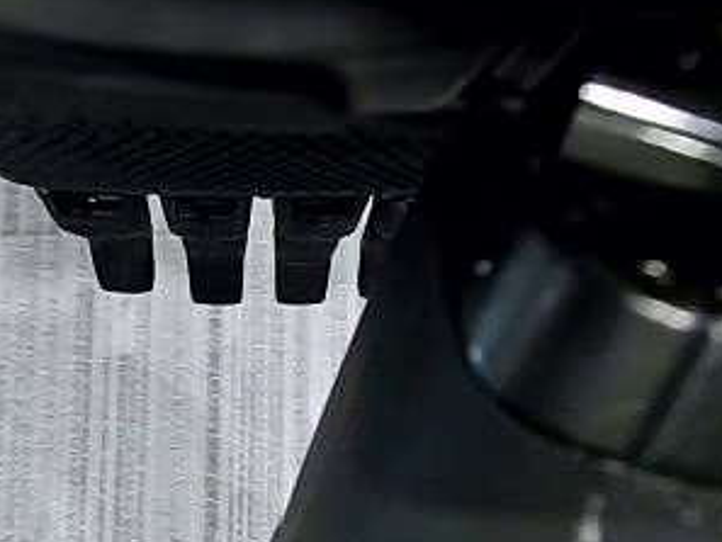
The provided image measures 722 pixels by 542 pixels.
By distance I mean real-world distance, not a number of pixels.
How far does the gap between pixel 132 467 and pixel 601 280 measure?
587 mm

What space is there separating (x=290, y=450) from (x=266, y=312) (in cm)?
12.0

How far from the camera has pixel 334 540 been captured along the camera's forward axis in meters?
0.065

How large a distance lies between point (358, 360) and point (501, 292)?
0.058 feet

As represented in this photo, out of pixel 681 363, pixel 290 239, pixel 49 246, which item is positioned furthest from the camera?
pixel 49 246

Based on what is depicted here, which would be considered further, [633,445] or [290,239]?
[290,239]

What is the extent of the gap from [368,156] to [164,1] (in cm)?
3.1

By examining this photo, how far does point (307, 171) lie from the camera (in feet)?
0.277

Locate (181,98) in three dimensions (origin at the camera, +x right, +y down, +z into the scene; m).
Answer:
(-0.014, -0.013, 0.059)

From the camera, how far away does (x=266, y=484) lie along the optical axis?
1.903 feet

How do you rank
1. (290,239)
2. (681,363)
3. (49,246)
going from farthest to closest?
(49,246)
(290,239)
(681,363)

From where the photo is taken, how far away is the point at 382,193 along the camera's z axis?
9.9 cm

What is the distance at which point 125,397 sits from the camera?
1.942 feet

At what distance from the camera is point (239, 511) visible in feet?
1.875

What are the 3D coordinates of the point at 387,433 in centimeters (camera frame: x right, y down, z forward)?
(0.2, 1.3, 6.0)

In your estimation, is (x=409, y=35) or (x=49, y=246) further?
(x=49, y=246)

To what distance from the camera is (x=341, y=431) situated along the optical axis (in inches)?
2.60

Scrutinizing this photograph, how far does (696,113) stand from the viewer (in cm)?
5.5

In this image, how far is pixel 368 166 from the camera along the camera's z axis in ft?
0.268

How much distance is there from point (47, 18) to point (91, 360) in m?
0.592

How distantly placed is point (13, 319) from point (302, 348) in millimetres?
250

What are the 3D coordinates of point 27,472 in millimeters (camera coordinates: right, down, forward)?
(-275, 165, 566)
